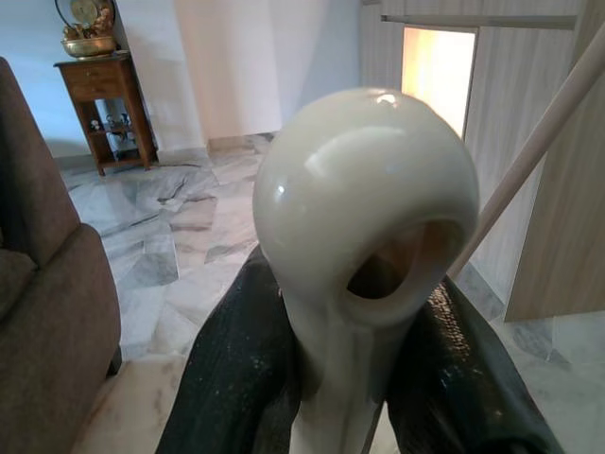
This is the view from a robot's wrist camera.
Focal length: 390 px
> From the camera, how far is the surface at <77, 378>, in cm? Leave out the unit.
83.3
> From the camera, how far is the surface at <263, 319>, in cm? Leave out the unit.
6.3
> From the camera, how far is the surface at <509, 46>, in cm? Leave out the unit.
102.0
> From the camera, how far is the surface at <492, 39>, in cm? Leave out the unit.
110.0
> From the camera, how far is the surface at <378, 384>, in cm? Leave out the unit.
7.0
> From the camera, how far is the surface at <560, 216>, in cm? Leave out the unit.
99.8
